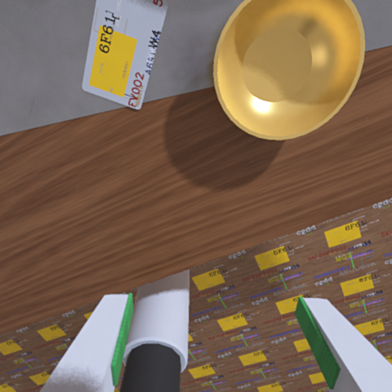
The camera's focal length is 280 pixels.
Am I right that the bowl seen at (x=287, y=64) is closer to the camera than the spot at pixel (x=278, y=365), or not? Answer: yes
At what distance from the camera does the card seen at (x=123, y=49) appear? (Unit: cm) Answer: Somewhere near 22.7 centimeters.
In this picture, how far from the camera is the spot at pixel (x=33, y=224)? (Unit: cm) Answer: The depth is 30.2 centimeters.
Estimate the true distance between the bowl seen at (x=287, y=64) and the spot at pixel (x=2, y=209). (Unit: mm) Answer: About 319 millimeters, straight-line.
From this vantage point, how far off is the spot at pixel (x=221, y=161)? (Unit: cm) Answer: Roughly 27.1 centimeters from the viewpoint.
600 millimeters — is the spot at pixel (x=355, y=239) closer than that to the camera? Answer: no
